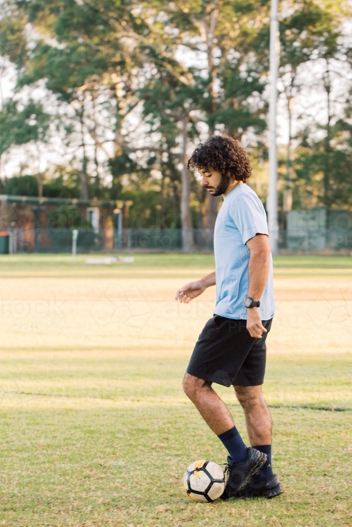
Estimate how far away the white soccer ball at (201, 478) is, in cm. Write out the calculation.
Opposite edges: (203, 459), (203, 502)
Actual size ≈ 24.0 cm
Size in the image = 502 - 459 = 43 px
Focal length ≈ 1300 px
Depth = focal length × actual size / size in the image = 1300 × 24.0 / 43 = 725.6 cm
